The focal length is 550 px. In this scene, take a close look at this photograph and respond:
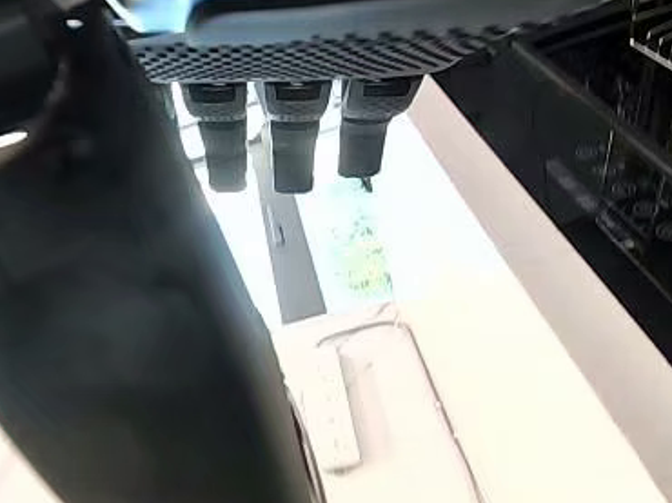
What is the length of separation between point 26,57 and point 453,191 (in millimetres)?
394

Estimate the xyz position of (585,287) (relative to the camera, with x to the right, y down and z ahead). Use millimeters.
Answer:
(134, 20, 326)

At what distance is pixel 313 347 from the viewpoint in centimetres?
100.1

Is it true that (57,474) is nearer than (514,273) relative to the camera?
Yes

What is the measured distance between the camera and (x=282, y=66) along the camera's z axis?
0.082m

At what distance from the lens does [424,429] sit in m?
0.863

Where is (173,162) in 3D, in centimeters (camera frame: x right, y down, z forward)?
(-1.4, -0.8, 4.6)

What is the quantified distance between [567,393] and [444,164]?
7.21 inches

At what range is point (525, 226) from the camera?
0.369 metres

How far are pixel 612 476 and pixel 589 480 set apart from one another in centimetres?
3.9

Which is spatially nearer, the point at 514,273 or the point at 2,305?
the point at 2,305

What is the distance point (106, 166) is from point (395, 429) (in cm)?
88.3

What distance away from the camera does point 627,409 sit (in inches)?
10.88

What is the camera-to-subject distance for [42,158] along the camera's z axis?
0.039m

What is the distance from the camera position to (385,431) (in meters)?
0.873

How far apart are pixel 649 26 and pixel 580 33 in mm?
59

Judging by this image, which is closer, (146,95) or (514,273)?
(146,95)

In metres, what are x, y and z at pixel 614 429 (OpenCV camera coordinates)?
(0.125, 0.081, 0.275)

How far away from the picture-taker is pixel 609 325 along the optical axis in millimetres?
307

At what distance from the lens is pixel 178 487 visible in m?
0.052

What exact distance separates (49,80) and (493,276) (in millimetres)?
372
